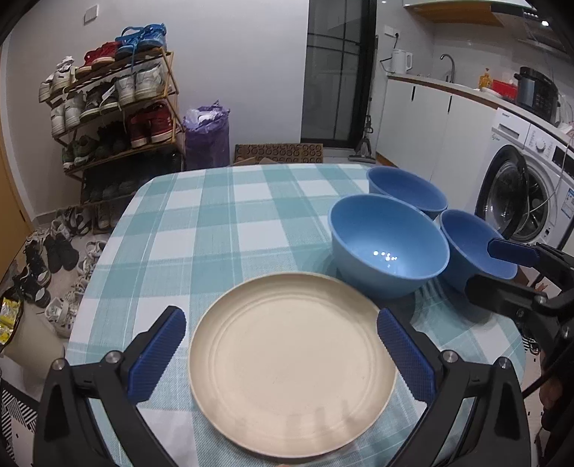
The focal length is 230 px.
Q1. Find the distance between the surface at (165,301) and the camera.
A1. 25.8 cm

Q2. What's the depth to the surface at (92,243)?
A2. 73.8 cm

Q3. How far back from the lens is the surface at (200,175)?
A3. 55.0 cm

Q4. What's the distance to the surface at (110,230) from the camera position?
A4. 100.4 cm

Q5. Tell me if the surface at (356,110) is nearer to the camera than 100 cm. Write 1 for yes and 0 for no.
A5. 0

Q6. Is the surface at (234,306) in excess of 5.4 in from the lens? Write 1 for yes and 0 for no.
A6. 1

